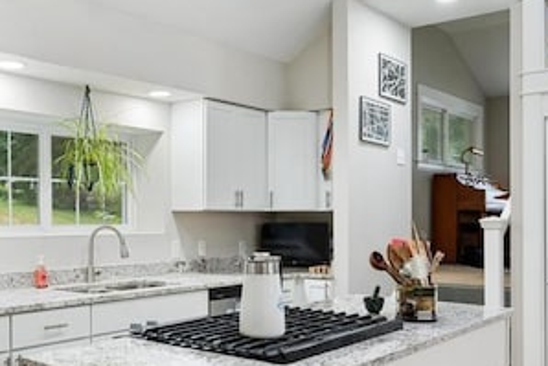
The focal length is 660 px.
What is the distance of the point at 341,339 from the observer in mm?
1941

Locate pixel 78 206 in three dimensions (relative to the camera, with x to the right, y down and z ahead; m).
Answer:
(-1.31, 0.16, 4.28)

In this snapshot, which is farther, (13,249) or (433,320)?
(13,249)

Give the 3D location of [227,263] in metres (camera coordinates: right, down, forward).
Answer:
(-0.37, 0.64, 5.13)

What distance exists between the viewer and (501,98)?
869cm

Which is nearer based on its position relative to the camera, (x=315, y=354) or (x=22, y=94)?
(x=315, y=354)

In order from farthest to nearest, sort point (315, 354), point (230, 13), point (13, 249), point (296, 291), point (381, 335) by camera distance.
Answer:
point (230, 13) → point (13, 249) → point (296, 291) → point (381, 335) → point (315, 354)

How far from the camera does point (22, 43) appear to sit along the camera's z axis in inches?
134

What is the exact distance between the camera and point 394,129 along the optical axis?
17.6 feet

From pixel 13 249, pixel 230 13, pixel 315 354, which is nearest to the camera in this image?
pixel 315 354

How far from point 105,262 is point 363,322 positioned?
2.43 m

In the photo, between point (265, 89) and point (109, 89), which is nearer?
point (109, 89)

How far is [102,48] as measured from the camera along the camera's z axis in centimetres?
385

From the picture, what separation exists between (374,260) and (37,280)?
6.82 feet

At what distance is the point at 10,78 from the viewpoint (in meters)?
3.74

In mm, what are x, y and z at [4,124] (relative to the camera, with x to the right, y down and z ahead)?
(-1629, -356, 3875)

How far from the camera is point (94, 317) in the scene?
3.25 m

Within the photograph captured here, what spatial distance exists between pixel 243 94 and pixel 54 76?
1541mm

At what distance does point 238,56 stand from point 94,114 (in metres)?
1.22

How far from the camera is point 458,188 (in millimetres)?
6982

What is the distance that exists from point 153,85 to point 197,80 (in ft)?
1.34

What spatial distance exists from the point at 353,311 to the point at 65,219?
7.53ft

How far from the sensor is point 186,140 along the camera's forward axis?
185 inches
